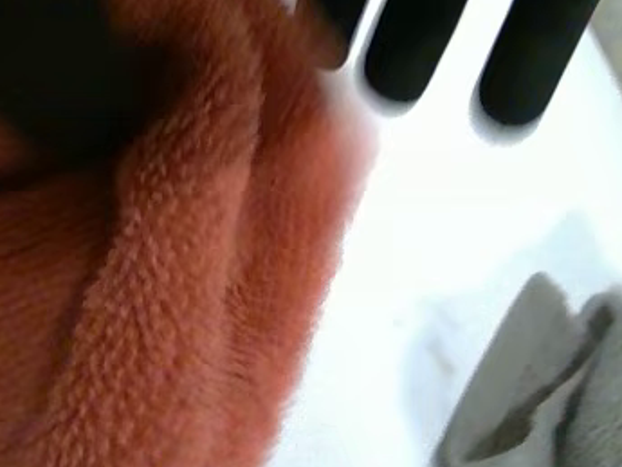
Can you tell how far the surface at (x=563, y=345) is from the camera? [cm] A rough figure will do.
About 35 centimeters from the camera.
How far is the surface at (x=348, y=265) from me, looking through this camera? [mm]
The camera is 269 millimeters from the surface at (x=348, y=265).
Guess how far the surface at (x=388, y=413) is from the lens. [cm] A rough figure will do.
26 centimeters from the camera.
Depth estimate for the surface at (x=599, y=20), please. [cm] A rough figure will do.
Maybe 57 centimeters.
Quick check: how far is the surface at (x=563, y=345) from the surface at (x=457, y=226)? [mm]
The distance is about 77 millimeters.
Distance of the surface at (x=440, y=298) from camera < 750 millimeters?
yes
